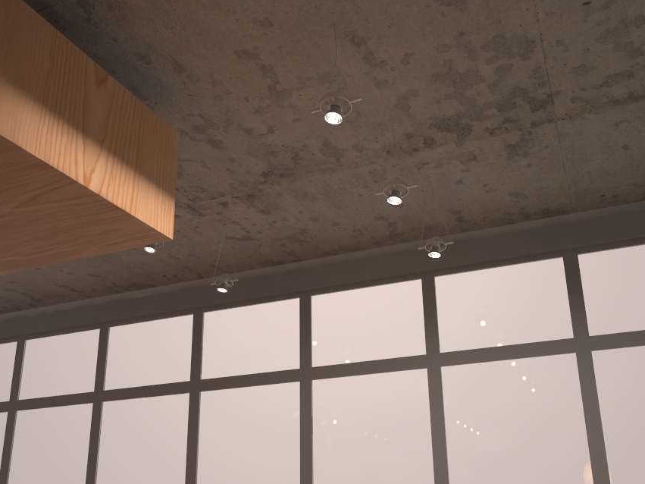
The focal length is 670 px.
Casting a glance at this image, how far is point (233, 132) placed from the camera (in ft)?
12.4

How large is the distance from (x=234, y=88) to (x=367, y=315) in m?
2.29

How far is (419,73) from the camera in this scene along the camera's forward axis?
3.32m

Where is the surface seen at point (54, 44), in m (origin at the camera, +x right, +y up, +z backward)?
(-1.04, 0.76, -2.69)

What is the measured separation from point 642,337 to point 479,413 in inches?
45.8

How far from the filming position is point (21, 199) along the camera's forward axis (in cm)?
279

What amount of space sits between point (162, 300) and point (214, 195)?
5.99ft

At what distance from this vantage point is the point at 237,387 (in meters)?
5.35

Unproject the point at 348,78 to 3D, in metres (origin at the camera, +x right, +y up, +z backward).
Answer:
(0.13, 0.79, -3.35)

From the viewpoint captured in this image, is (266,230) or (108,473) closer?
(266,230)

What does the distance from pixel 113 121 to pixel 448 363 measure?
288 centimetres

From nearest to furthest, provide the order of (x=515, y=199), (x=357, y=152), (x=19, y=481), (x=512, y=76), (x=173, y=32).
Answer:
(x=173, y=32) → (x=512, y=76) → (x=357, y=152) → (x=515, y=199) → (x=19, y=481)

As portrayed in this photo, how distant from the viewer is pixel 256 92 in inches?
136

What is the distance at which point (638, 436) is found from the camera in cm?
407

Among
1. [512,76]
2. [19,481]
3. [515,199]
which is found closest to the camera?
[512,76]

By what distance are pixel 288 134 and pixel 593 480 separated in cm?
283

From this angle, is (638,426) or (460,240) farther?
(460,240)

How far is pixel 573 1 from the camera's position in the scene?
2899 mm

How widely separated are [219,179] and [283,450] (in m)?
2.13

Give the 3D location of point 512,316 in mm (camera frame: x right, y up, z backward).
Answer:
(1338, -525, -4662)

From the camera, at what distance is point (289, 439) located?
500cm

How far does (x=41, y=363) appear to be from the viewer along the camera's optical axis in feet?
20.7

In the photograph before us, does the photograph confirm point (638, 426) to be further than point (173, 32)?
Yes
